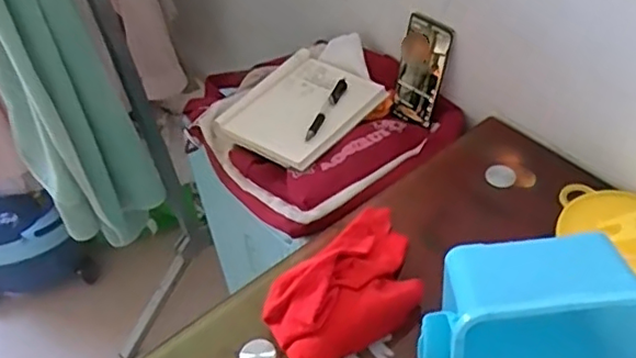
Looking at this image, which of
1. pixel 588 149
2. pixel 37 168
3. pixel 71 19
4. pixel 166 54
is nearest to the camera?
pixel 588 149

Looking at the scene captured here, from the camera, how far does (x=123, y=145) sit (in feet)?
3.426

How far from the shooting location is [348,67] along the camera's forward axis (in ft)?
3.020

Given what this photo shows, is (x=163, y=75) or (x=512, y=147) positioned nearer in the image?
(x=512, y=147)

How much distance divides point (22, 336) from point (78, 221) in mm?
676

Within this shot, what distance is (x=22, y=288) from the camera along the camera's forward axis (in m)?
1.494

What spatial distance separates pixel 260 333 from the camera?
62.9 centimetres

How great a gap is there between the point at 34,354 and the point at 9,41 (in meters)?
1.040

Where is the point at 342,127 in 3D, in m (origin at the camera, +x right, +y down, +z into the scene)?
(0.032, -0.067, 0.837)

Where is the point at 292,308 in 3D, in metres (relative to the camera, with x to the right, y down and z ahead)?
(-0.024, 0.118, 0.584)

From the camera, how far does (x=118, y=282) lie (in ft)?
5.204

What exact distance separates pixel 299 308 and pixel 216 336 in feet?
0.347

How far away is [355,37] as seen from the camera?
91.7 cm

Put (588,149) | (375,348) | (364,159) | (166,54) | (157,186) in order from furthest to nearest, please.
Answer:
(166,54)
(157,186)
(364,159)
(588,149)
(375,348)

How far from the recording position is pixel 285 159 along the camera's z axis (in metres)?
0.807

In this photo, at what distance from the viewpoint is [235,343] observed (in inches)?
24.59

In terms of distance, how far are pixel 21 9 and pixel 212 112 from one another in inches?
10.85

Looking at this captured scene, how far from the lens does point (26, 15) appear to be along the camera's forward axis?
2.735ft

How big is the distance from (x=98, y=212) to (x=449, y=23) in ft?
2.144

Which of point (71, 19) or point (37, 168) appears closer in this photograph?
point (71, 19)

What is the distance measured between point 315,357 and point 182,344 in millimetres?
144

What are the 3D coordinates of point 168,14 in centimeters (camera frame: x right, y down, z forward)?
(-31.2, -34.2, 132.8)

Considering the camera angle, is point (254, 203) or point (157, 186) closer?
point (254, 203)
